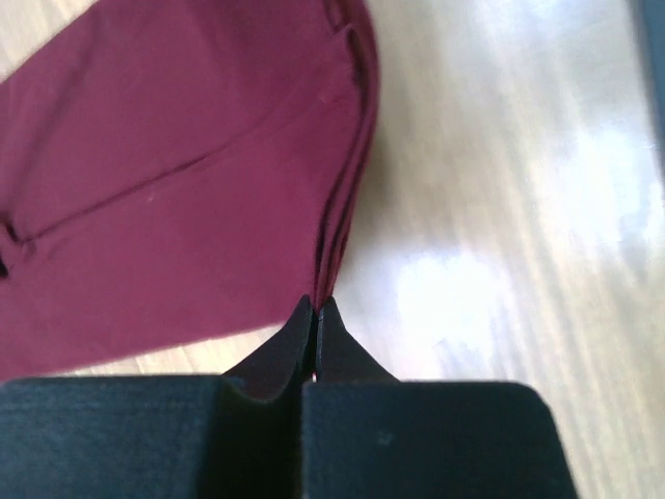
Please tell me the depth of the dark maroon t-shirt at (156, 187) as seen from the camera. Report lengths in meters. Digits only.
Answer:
0.280
